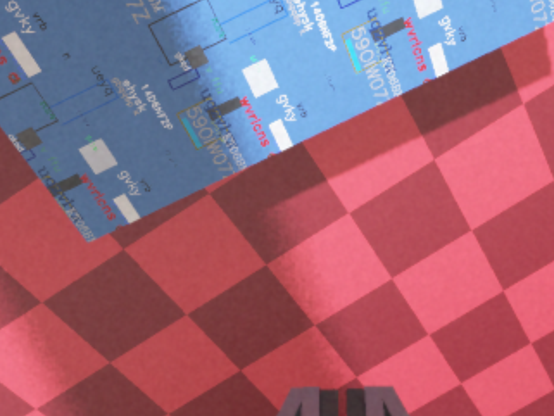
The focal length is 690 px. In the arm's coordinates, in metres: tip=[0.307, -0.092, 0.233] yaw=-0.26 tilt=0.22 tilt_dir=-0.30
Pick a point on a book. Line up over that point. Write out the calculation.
Book: pixel (201, 7)
Going straight down, the gripper lands at: (223, 54)
Error right in the picture ≈ -0.005 m
Error up in the picture ≈ 0.016 m
Picture right, in the arm's axes = (cos(yaw), sin(yaw)) = (cos(-0.26), sin(-0.26)) = (0.966, -0.257)
Picture up, in the arm's axes = (-sin(yaw), cos(yaw)) = (0.257, 0.966)
Move = error right × picture right + error up × picture up = -0.005 × (0.966, -0.257) + 0.016 × (0.257, 0.966) = (-0.001, 0.017) m
Goal = tip + move = (0.307, -0.092) + (-0.001, 0.017) = (0.306, -0.075) m
Length of the move = √((-0.001)² + 0.017²) = 0.017 m
Lined up before the move (within 0.02 m)? 0.017 < 0.02, so yes
